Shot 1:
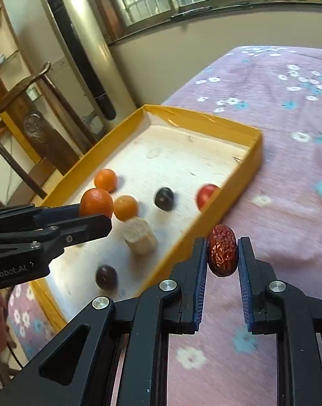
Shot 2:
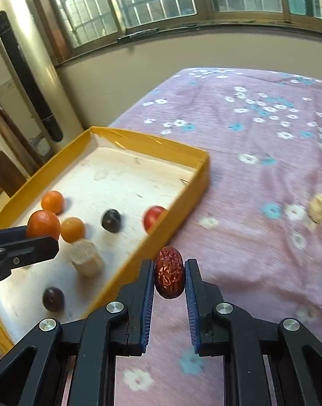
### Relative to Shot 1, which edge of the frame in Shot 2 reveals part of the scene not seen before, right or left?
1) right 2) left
1)

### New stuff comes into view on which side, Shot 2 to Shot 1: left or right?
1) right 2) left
2)

